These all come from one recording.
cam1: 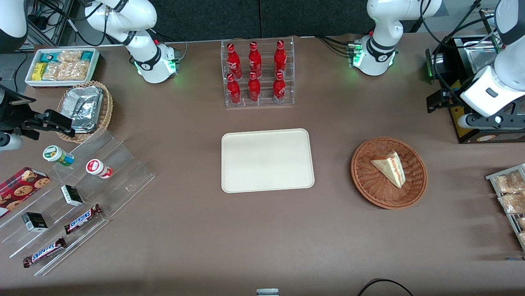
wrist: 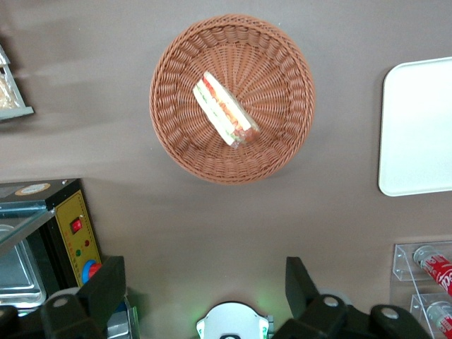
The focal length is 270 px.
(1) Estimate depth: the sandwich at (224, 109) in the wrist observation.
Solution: Depth: 17.5 inches.
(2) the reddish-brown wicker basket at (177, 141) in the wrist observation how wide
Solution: Approximately 11.4 inches.
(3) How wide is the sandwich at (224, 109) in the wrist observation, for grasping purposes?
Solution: 2.1 inches, roughly.
